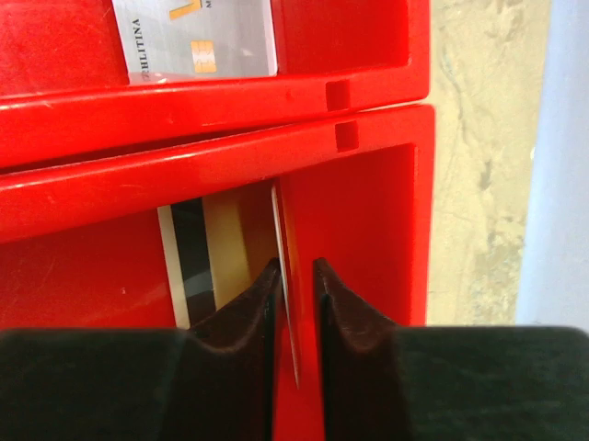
- How big is the sideways gap from the hand to the silver VIP card, and which way? (in cm) Use signs: + is right.
= -3.4
- Along the approach vector, what's the offset from the TCP to the silver VIP card? (in cm)
= 5.4
